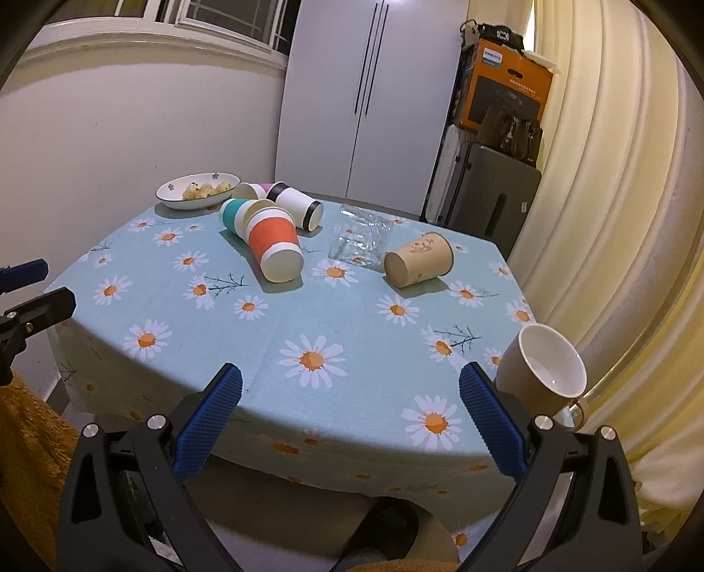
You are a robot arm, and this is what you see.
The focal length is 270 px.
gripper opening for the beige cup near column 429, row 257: 0.06 m
